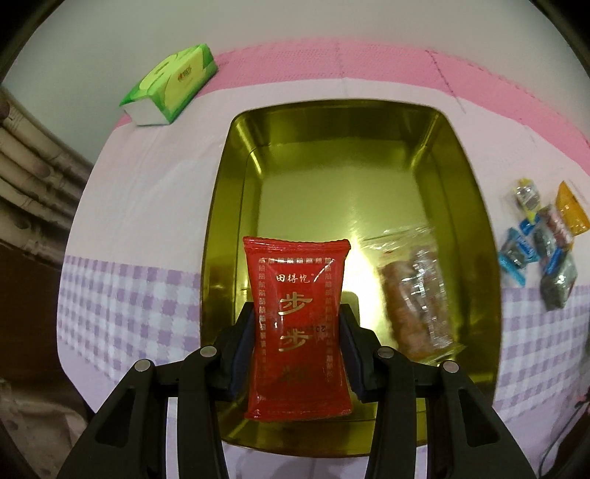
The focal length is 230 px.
The table @ column 148, row 206 lies at roughly 203 millimetres from the camera.
The distance from the camera to the red packet @ column 297, row 332 is 105 millimetres.
In this image, point column 150, row 298 is behind point column 381, row 380 by roughly 106 millimetres.
Point column 117, row 216 appears at a camera distance of 210 millimetres.
Between point column 431, row 136 and point column 372, row 69, the one closer to the camera is point column 431, row 136.
Looking through the camera, point column 195, row 277 is about 172 millimetres away.
